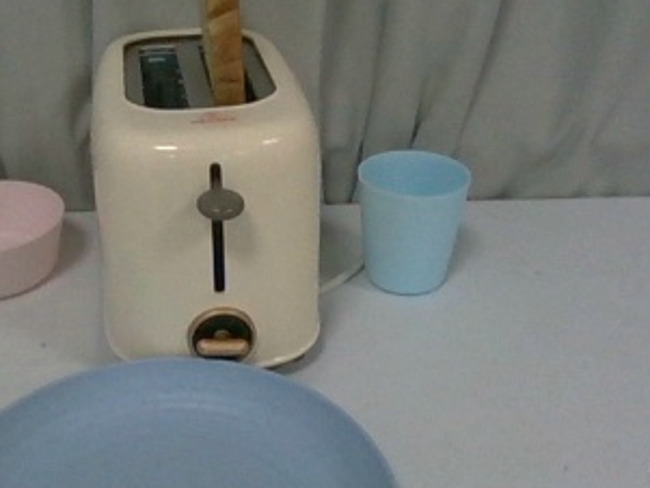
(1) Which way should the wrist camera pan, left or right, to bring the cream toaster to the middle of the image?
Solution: left
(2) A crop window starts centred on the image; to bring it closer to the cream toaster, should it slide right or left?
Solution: left
